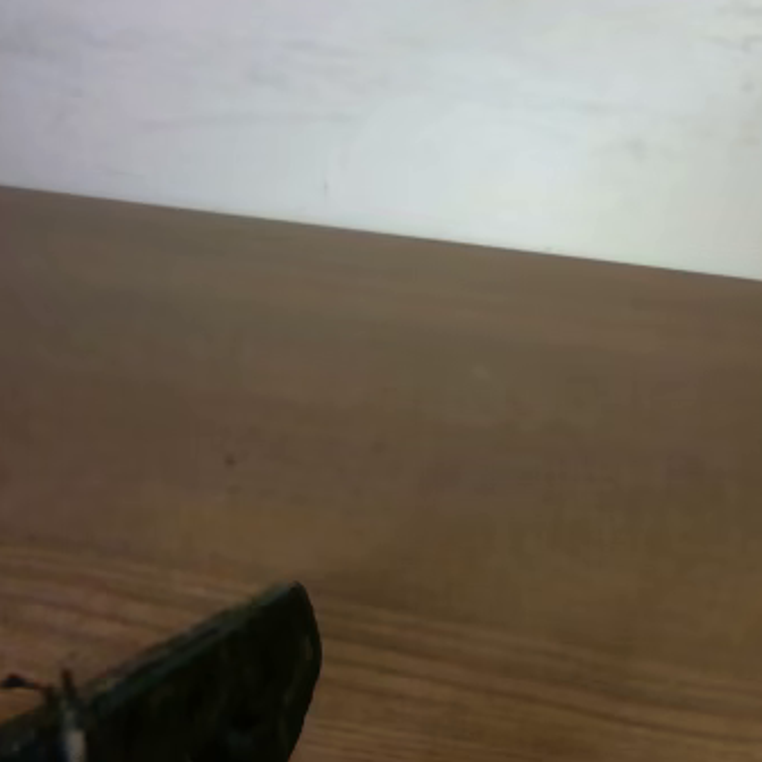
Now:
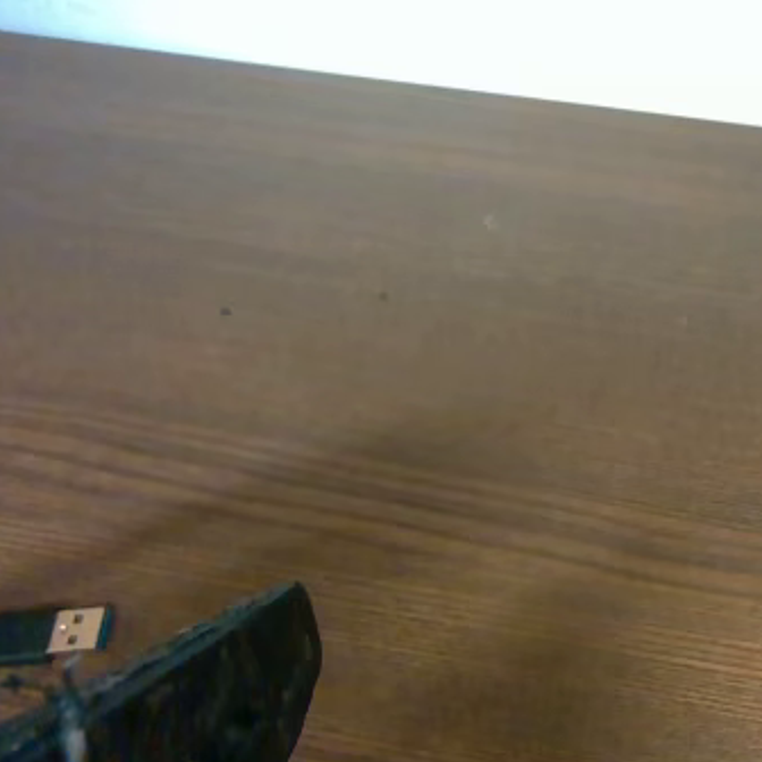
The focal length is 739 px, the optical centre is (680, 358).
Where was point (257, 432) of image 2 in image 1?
[256, 578]
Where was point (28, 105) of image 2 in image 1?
[54, 259]
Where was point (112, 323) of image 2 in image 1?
[122, 471]
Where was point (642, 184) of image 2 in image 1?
[623, 334]
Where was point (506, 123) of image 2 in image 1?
[498, 275]
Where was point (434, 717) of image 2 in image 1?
out of view
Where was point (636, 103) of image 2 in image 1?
[617, 256]
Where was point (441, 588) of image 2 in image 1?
[427, 734]
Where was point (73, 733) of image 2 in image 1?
on the gripper
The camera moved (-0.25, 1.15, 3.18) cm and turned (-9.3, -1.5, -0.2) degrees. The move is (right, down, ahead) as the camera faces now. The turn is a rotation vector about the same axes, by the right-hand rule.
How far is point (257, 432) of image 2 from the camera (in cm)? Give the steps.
Same point in image 1: (256, 578)
Lens distortion: small
With the camera's turn undone = (256, 578) rotated by (9.3, 1.5, 0.2) degrees = (294, 449)
Disparity in x = 294 - 257 = 37 px
Pixels from centre = 294 - 680 = -386 px
Depth = (focal length · move right - pixels from centre · move ahead) / disparity = (739 · (-0.25) - (-386) · 3.18) / 37 = (-184.75 - (-1227.48)) / 37 = 1042.73 / 37 = 28.2 cm
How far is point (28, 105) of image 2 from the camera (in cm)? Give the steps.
Same point in image 1: (54, 259)
Lens distortion: too large to triangulate
Depth by eye ≈ 49.6 cm
